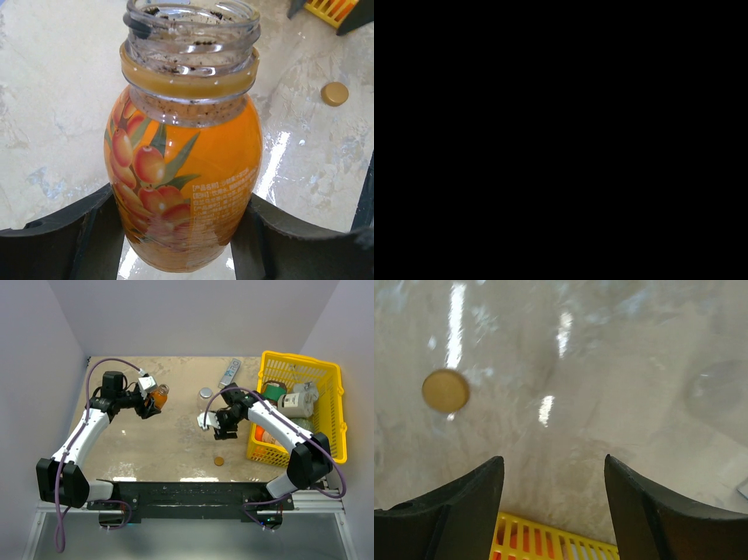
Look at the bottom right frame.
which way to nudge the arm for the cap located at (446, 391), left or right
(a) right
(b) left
b

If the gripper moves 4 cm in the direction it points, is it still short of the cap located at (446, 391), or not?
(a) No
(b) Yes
b

